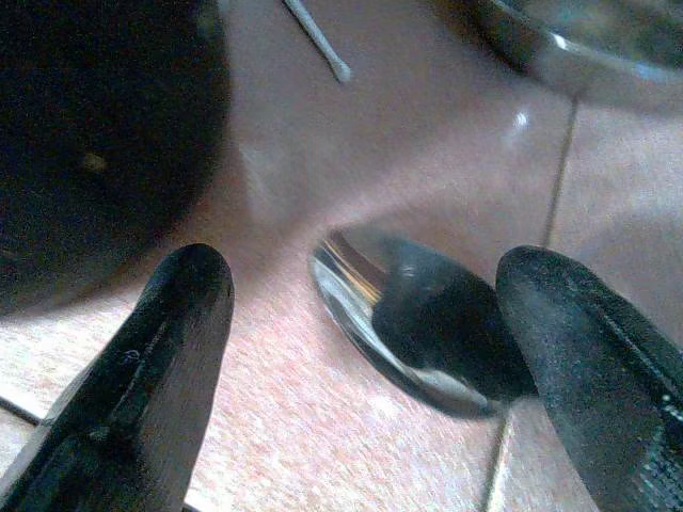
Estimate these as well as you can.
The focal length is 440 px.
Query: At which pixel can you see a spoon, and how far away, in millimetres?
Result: (x=416, y=321), 112 mm
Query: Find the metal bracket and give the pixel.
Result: can't see any metal bracket
